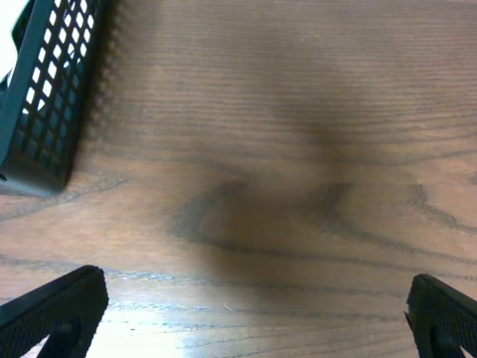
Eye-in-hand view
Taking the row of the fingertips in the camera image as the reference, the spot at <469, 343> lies below it.
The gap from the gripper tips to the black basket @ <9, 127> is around 0.14 m.
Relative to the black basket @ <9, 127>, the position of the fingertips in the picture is lower.
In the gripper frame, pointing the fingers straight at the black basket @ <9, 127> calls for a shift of 0.11 m to the left and 0.03 m up.
